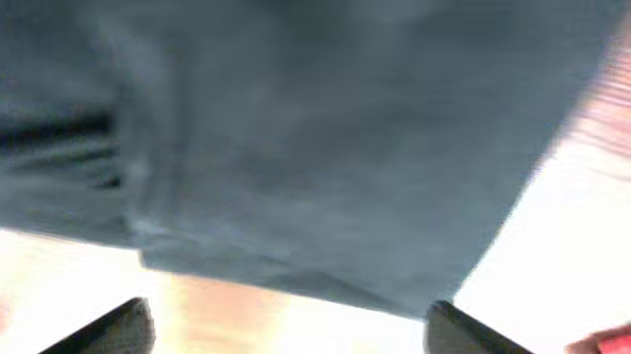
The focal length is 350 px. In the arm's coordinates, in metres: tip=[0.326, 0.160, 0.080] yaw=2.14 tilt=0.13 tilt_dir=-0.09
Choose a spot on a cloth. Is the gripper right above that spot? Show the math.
Cloth: at (294, 142)
Where the gripper would land: (302, 167)
Gap right in the image ≈ -0.004 m
Gap up in the image ≈ 0.014 m
Image right, in the arm's axes = (cos(yaw), sin(yaw)) = (cos(2.14), sin(2.14)) = (-0.539, 0.842)
Image up, in the arm's axes = (-sin(yaw), cos(yaw)) = (-0.842, -0.539)
Move = gap right * image right + gap up * image up = -0.004 * (-0.539, 0.842) + 0.014 * (-0.842, -0.539) = (-0.010, -0.011) m
New position = tip + move = (0.326, 0.160) + (-0.010, -0.011) = (0.316, 0.149) m
Distance to move = sqrt((-0.010)^2 + (-0.011)^2) = 0.015 m
Lined up (within 0.02 m)? 0.015 < 0.02, so yes
